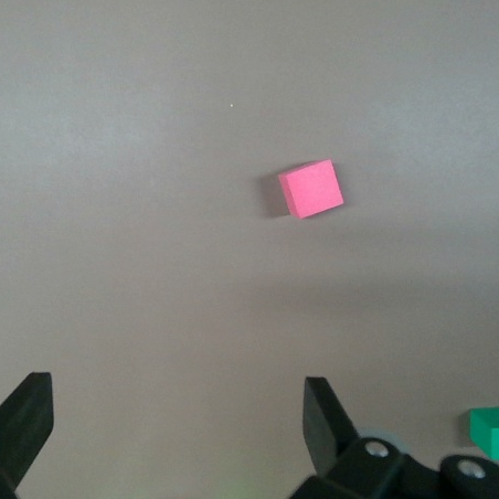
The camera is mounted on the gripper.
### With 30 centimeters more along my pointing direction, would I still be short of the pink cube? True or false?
True.

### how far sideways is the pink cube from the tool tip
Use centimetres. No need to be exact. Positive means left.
-14

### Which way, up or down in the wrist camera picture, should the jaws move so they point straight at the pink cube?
up

